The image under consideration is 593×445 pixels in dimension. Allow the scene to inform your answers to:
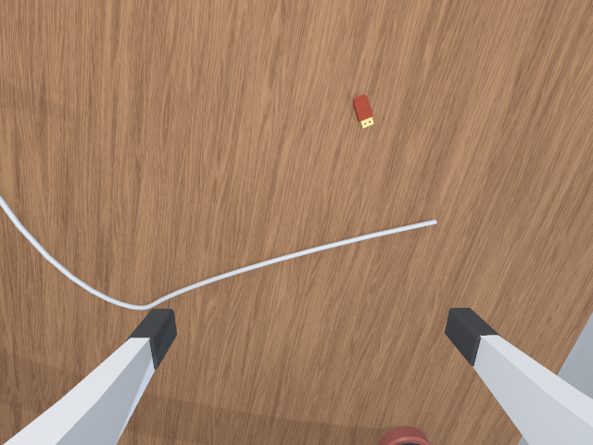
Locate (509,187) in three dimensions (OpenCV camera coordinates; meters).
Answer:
(0.282, -0.046, 0.353)

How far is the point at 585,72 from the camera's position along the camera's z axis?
31.9 cm

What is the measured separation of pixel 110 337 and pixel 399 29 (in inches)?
22.46

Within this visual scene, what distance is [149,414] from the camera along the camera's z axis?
1.451ft

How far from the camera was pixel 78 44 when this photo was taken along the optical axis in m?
0.303

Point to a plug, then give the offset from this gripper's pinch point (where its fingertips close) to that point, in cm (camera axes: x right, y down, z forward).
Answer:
(363,110), offset (7.4, -17.3, 21.2)

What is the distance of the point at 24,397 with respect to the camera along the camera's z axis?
1.407 ft

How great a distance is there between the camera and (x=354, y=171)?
345mm

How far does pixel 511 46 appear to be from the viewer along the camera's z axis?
1.018ft

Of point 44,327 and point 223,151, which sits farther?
point 44,327

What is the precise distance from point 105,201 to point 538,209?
0.581 m

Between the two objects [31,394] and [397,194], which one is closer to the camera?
[397,194]

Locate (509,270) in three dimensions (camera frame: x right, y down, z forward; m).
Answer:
(0.307, 0.069, 0.384)

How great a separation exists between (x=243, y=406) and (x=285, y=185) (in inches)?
14.64

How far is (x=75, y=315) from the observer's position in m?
0.392

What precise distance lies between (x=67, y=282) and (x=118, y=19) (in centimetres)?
34.7

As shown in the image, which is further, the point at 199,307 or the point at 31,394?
the point at 31,394

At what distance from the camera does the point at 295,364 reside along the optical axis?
421 mm
